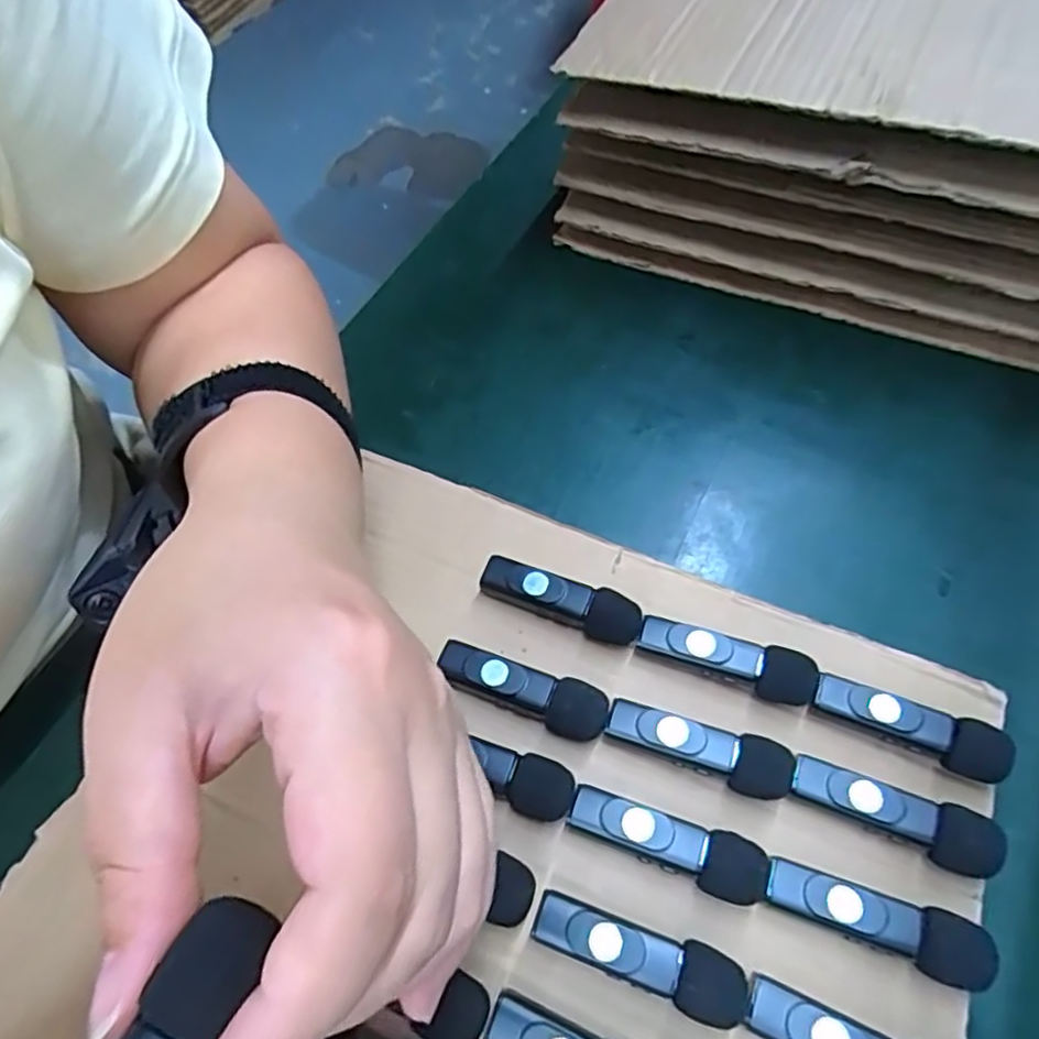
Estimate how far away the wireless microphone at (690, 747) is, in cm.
24.9
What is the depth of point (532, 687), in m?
0.255
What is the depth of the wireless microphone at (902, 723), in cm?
24.9
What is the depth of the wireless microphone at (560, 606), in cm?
28.1
